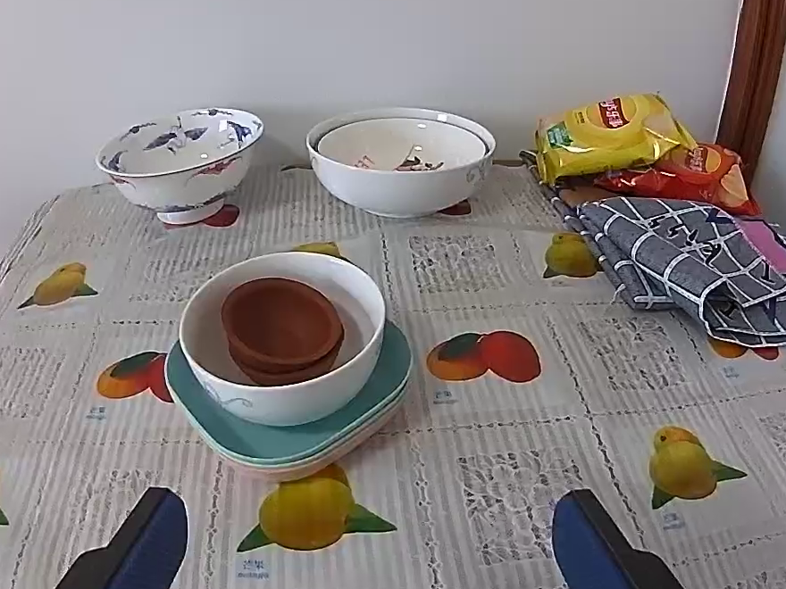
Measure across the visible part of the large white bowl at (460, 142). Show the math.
True size ≈ 17.1 cm
Opposite edges: (311, 162), (490, 162)
Size in the image = 490 - 311 = 179 px
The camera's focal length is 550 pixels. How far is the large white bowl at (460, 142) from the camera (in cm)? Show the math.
Distance = focal length · true size / size in the image = 550 · 17.1 / 179 = 52.5 cm
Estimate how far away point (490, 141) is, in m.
0.54
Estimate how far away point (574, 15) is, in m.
0.56
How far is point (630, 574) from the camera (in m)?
0.08
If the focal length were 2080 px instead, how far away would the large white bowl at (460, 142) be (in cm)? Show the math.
Distance = focal length · true size / size in the image = 2080 · 17.1 / 179 = 198.7 cm
